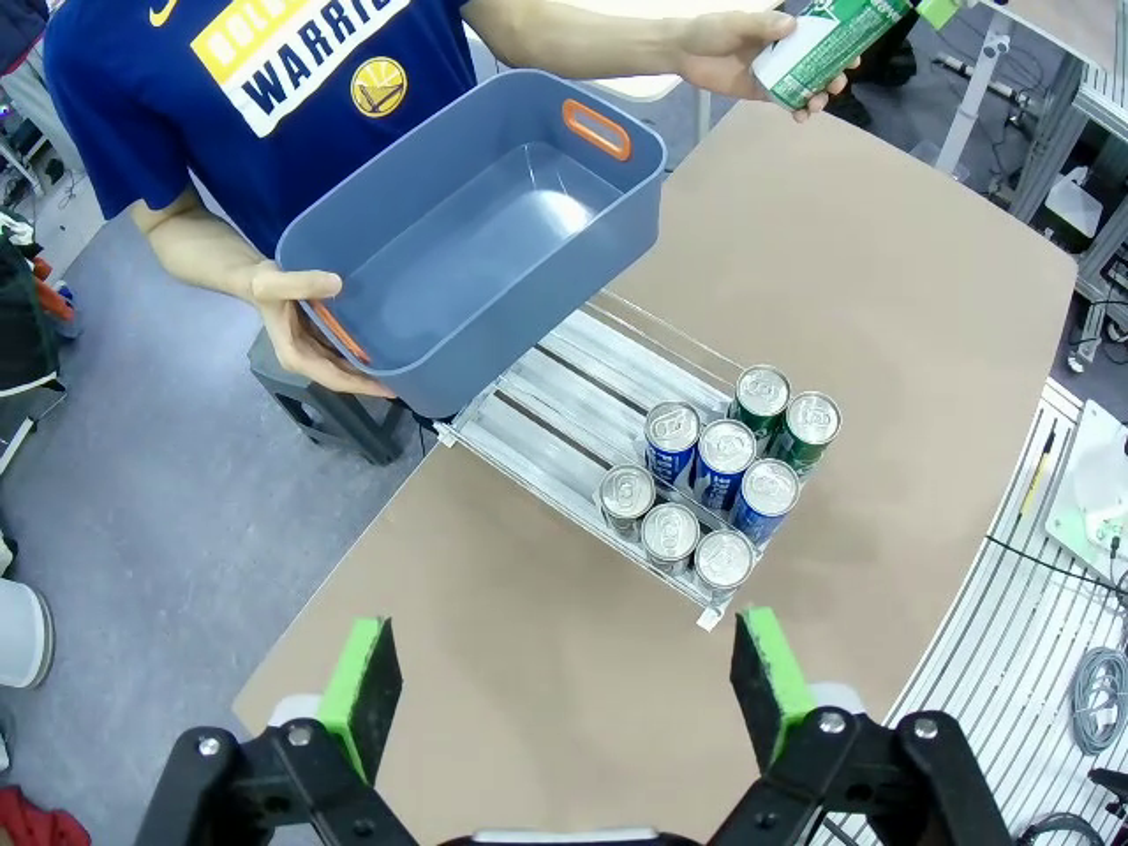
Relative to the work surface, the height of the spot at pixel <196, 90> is 42.5 centimeters.
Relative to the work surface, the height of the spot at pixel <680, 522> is 12.5 centimeters.
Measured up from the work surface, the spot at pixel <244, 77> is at 40.9 centimeters.
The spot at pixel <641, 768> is 0.0 centimeters above the work surface.
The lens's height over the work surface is 67.7 centimeters.
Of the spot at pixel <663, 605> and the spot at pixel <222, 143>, the spot at pixel <222, 143> is higher.
